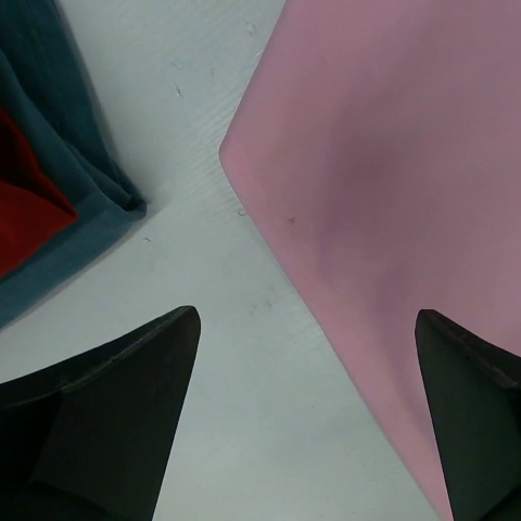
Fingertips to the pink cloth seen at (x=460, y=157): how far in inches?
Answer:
5.1
